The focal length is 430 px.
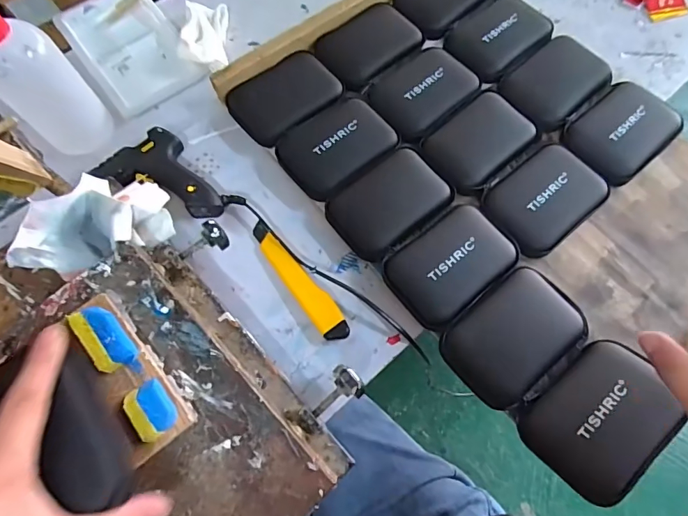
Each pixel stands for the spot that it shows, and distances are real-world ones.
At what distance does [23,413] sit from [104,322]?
0.10 metres

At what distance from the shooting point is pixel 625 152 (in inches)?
18.95

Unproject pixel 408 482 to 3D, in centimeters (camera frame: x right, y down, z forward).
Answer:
(6.5, 22.6, 43.3)

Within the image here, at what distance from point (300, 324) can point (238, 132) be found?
0.873ft

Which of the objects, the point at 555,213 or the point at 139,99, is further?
the point at 139,99

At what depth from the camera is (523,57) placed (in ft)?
1.78

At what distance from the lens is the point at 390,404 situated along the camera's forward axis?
105.5cm

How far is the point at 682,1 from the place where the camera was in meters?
0.58

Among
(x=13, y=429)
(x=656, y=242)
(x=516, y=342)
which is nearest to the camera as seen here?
(x=13, y=429)

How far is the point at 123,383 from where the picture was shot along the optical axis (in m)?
0.37

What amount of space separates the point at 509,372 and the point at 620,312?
0.14 m

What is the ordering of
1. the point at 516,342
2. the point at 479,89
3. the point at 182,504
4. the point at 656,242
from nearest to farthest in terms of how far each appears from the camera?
1. the point at 182,504
2. the point at 516,342
3. the point at 656,242
4. the point at 479,89

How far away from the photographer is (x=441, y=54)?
55.7 cm

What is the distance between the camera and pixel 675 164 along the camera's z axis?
49.1cm

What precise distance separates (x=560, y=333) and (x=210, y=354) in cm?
33.1

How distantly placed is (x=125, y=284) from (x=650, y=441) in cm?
48.0

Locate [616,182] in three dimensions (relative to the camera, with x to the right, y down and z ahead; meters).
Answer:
(0.318, -0.088, 0.486)

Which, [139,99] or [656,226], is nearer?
[656,226]

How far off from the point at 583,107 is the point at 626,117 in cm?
4.9

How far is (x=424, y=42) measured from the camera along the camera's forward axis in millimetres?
578

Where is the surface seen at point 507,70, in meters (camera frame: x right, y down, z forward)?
(0.208, -0.239, 0.539)

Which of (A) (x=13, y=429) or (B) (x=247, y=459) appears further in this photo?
(B) (x=247, y=459)

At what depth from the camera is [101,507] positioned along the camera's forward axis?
11.68 inches
